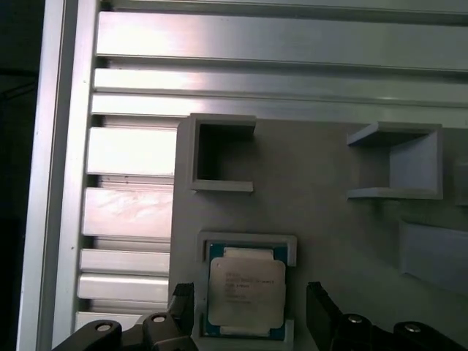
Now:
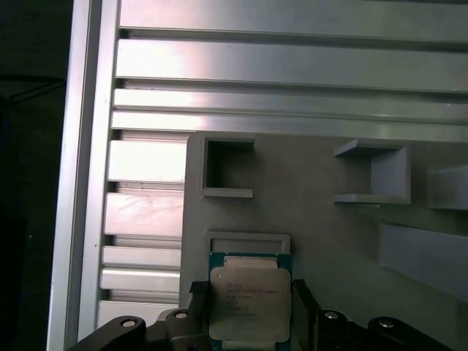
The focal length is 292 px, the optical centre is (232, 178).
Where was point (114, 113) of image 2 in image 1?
[94, 96]
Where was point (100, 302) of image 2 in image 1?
[78, 313]
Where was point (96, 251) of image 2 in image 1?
[73, 254]
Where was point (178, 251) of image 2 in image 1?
[167, 254]
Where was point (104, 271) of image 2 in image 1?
[82, 278]
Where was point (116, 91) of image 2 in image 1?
[97, 70]
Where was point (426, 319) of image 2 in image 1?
[455, 334]
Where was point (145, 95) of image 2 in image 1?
[129, 76]
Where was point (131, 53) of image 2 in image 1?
[114, 27]
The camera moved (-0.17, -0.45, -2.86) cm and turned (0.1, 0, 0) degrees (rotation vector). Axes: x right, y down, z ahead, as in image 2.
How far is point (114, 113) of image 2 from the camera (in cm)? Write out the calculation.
In image 1: (94, 96)
Lens distortion: small
Without the rotation = (94, 96) rotated by (-0.1, 0, 0) degrees = (94, 97)
Shift in x = 94 - 114 = -20 px
Pixels from centre = 94 - 232 = -138 px
Depth = (focal length * move right - pixels from centre * move ahead) / shift = (292 * (-0.17) - (-138) * (-2.86)) / (-20) = (-49.64 - 394.68) / (-20) = -444.32 / (-20) = 22.2 cm
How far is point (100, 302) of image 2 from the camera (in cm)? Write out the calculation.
In image 1: (78, 313)
Lens distortion: small
Without the rotation = (78, 313) rotated by (-0.1, 0, 0) degrees = (78, 314)
Shift in x = 78 - 100 = -22 px
Pixels from centre = 78 - 232 = -154 px
Depth = (focal length * move right - pixels from centre * move ahead) / shift = (292 * (-0.17) - (-154) * (-2.86)) / (-22) = (-49.64 - 440.44) / (-22) = -490.08 / (-22) = 22.3 cm
